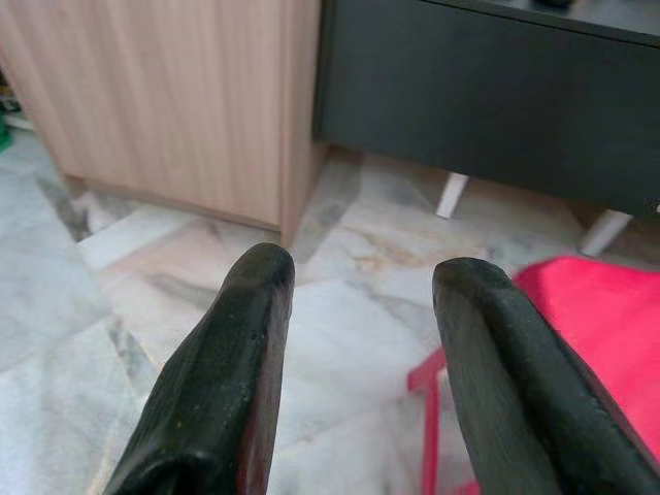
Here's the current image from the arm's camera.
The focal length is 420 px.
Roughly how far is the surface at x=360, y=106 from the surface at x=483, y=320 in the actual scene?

33.8 inches

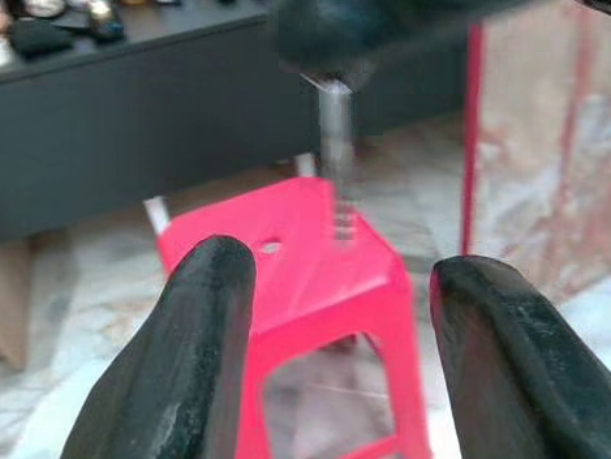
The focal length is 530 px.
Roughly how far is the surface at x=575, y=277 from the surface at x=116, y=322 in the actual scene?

37.7 inches

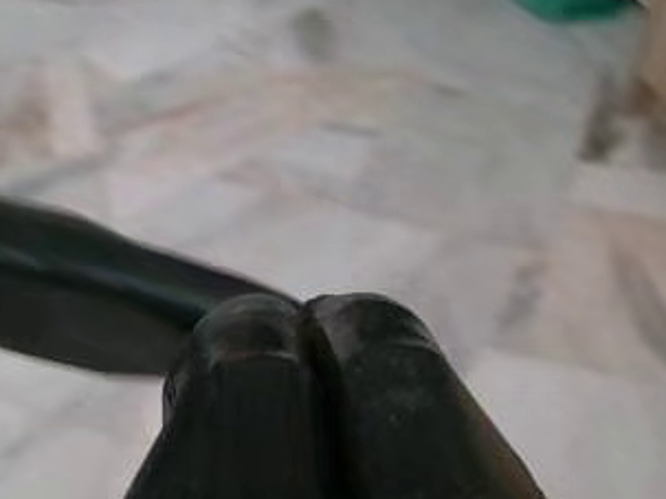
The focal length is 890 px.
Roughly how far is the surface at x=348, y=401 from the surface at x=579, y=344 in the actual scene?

45.2 inches

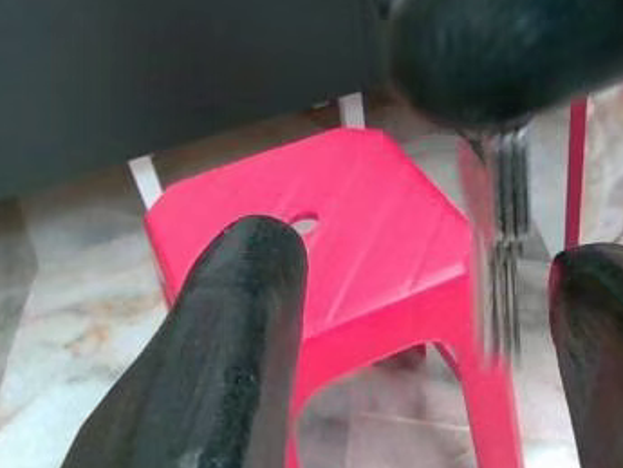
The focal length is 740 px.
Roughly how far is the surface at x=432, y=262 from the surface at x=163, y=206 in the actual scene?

11.1 inches

